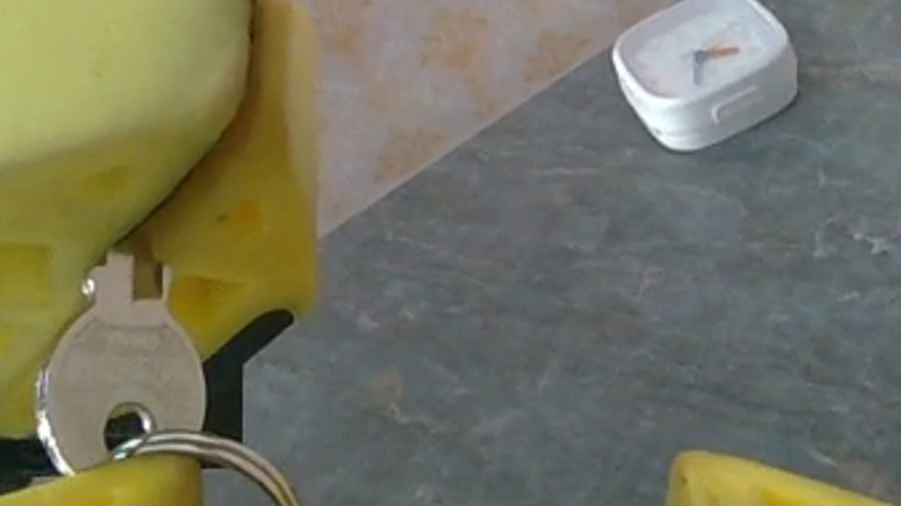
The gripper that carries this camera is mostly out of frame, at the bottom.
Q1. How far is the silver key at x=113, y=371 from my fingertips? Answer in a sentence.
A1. From the end effector fingertips to the silver key at x=113, y=371 it is 3.4 centimeters.

